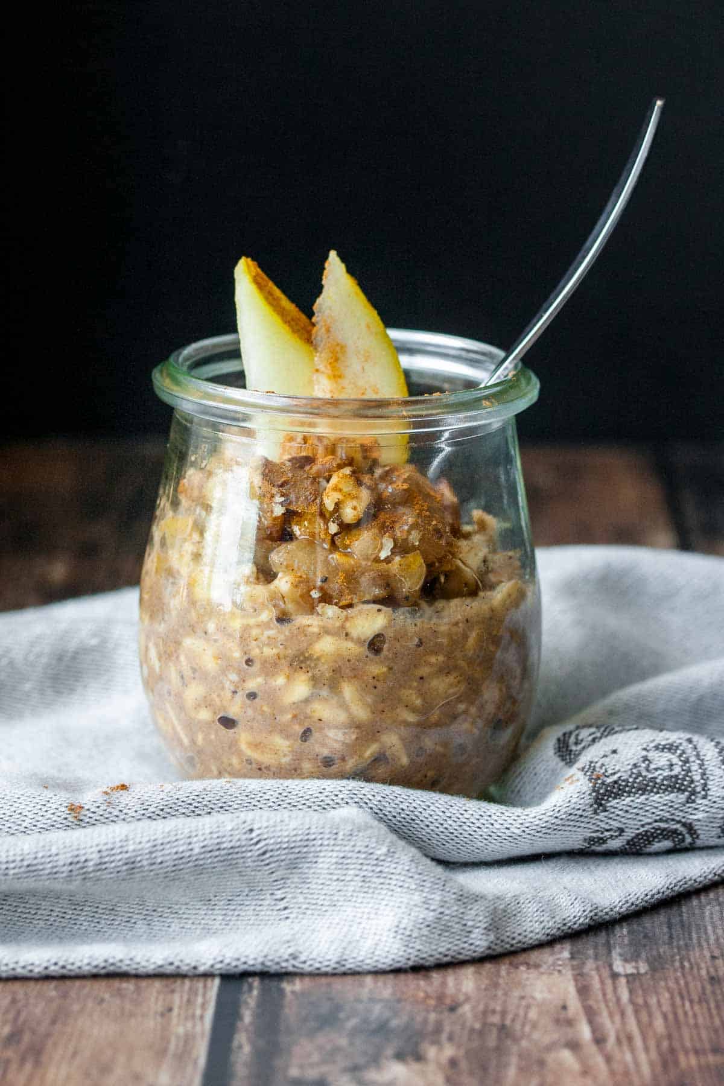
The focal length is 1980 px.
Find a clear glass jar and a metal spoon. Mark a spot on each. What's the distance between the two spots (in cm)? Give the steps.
Clear glass jar: pixel (342, 574), depth ≈ 34.6 cm
Metal spoon: pixel (585, 252), depth ≈ 36.5 cm
Gap across the image ≈ 7.4 cm
Depth gap = 36.5 - 34.6 = 1.9 cm
Total distance = √(gap across the image² + depth gap²) = √(7.4² + 1.9²) = 7.6 cm
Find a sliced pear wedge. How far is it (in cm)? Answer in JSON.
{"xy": [355, 352], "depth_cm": 35.9}
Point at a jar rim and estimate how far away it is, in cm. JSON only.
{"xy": [388, 409], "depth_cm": 34.5}
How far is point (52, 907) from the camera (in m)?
0.334
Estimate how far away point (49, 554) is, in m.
0.530
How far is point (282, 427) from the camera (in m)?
0.350
